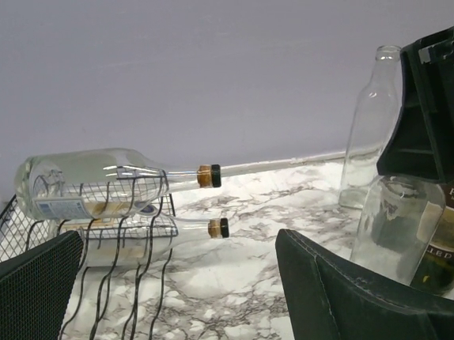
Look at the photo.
Question: If the image were flipped left-to-right, on which side of the wine bottle at [101, 183] would the black cap at [215, 170] be, left or right?
Answer: left

Question: For someone facing the camera, would it be right to tell them the wine bottle at [101, 183] is on their left compared to the black cap at [215, 170]?
Answer: no

